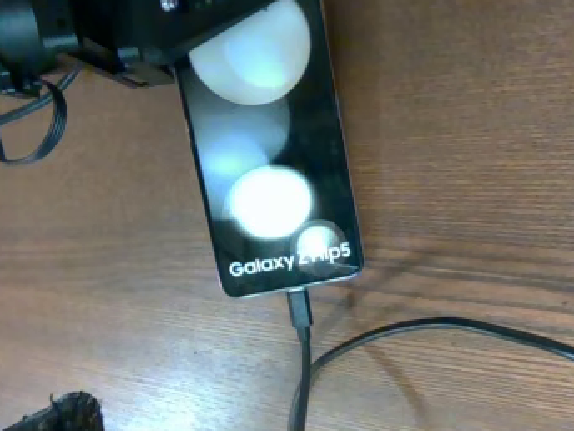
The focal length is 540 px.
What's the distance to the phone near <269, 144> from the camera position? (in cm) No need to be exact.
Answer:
25
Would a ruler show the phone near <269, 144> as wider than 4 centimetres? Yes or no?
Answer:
yes
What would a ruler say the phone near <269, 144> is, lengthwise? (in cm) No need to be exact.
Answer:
12
